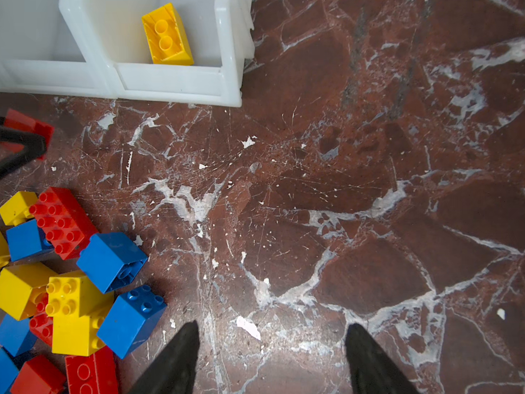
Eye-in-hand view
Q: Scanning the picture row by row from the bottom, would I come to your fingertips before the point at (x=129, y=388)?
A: no
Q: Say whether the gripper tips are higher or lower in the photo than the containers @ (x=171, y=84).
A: lower
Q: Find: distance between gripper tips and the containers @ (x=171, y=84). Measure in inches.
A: 7.6 inches
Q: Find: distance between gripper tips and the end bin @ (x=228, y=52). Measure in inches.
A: 6.7 inches
